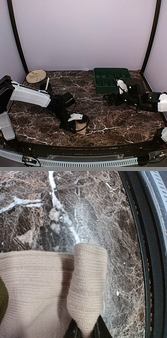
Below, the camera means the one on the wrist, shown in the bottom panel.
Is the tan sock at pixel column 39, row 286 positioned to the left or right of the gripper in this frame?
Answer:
left
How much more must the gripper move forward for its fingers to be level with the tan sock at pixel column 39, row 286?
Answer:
0.2 in
